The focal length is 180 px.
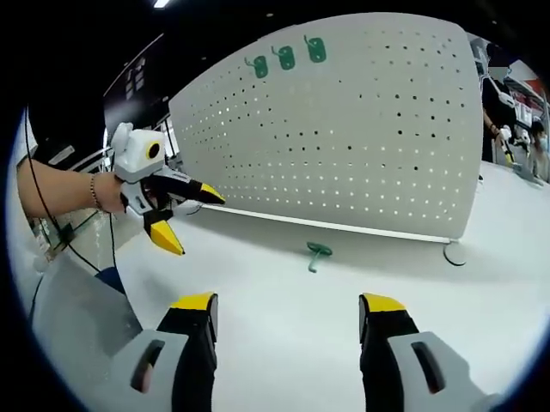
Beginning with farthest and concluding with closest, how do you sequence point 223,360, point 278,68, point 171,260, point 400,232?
point 171,260 > point 400,232 > point 278,68 > point 223,360

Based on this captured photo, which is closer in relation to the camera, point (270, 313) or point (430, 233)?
point (270, 313)

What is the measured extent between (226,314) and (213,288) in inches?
2.32

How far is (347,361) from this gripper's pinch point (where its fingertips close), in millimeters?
113

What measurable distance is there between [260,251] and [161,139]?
0.820 ft

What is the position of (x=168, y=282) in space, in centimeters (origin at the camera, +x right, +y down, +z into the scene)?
(-22.2, 13.6, 27.3)

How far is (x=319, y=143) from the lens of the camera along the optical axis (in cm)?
27.3

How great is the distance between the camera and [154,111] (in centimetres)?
53.1

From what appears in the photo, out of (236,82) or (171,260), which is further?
(171,260)

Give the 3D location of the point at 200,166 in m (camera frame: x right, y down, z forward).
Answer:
(-0.238, -0.125, 0.463)

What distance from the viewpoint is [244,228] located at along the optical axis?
1.312 feet

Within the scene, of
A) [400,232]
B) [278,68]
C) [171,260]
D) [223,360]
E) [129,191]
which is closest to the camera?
[223,360]

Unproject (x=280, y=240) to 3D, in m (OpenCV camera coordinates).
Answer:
(-0.009, 0.056, 0.340)

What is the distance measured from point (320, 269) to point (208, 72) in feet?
1.49

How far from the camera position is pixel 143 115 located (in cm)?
53.0

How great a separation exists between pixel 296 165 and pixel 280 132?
65 millimetres

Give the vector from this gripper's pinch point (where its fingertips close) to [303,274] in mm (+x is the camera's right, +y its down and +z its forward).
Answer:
(16, 38, 129)

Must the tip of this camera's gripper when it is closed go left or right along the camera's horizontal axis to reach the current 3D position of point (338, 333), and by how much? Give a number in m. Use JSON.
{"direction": "right", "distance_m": 0.048}

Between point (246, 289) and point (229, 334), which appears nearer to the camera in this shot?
point (229, 334)

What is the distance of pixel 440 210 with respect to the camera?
0.21 metres

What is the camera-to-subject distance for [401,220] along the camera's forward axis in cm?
26.1

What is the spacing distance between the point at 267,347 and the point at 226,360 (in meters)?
0.05

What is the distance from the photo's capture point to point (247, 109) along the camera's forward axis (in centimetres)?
30.1

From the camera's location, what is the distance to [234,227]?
1.350 feet

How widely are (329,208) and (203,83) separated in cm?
39.6

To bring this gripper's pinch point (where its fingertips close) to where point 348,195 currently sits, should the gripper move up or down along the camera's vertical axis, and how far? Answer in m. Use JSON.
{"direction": "up", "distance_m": 0.082}

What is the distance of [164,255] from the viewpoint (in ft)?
1.16
